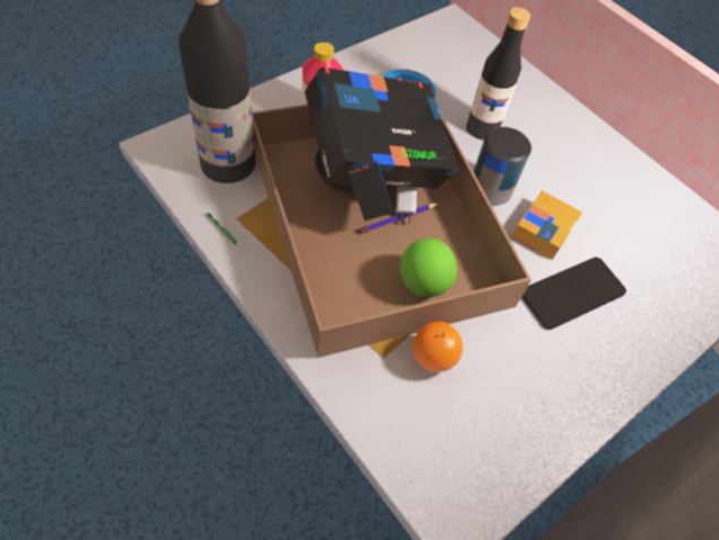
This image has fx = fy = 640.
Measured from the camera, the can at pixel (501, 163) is 37.4 in away.
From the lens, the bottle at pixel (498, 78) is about 39.5 in away.
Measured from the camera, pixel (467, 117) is 45.0 in away.
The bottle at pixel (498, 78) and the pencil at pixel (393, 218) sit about 11.0 in from each other.
